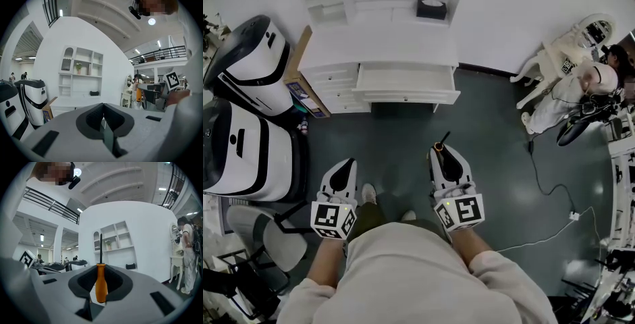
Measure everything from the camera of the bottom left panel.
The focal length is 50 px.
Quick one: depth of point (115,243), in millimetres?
The camera is 1267 millimetres from point (115,243).
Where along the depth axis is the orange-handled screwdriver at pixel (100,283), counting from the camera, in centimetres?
About 9.0 centimetres.
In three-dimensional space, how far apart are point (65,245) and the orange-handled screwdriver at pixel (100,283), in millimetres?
My estimate is 5831 millimetres.
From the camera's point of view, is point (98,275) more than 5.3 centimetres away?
yep
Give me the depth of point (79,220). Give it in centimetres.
It's about 238.4 centimetres away.
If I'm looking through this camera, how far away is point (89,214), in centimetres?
Roughly 203.0 centimetres from the viewpoint.
